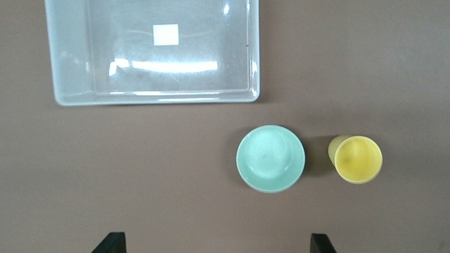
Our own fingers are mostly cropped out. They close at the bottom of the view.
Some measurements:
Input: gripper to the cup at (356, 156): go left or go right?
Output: right
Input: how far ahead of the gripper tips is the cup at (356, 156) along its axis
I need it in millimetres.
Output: 391 millimetres
